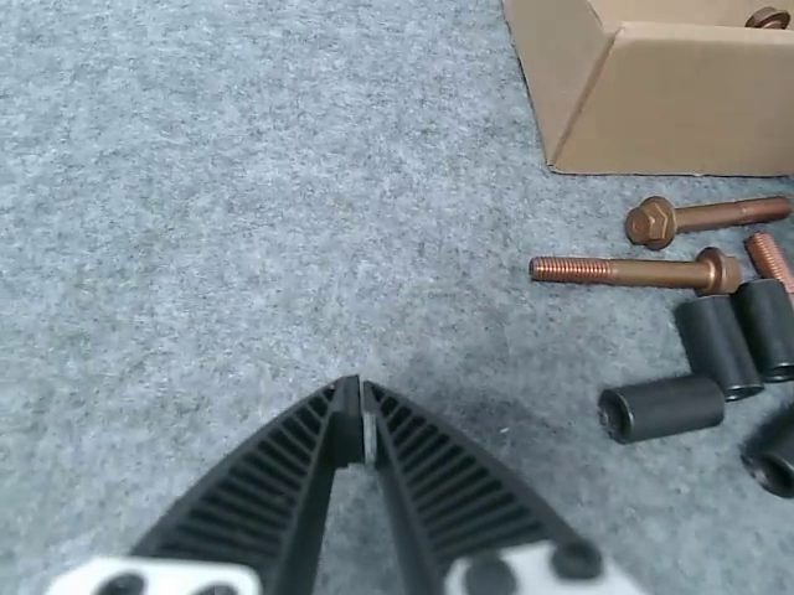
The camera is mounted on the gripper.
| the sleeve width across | 0.7 inches |
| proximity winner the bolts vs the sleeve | the sleeve |
